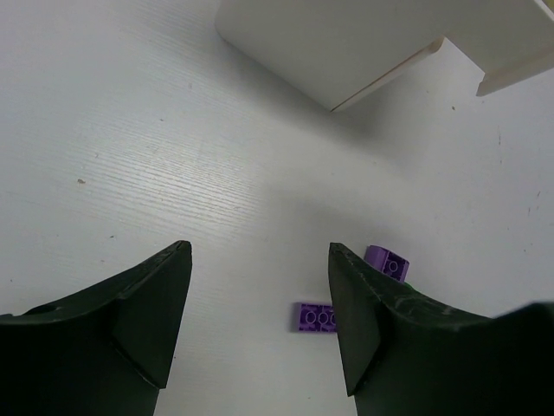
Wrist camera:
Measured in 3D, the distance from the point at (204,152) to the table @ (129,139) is 8 centimeters.
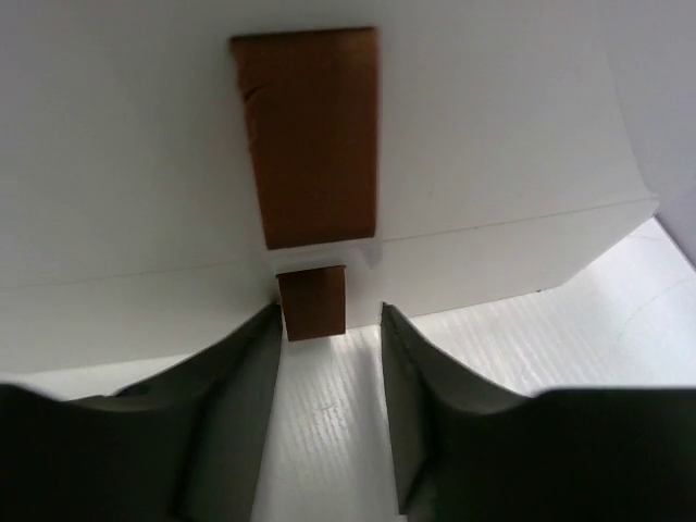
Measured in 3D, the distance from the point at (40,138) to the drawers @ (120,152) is 1 centimeter.
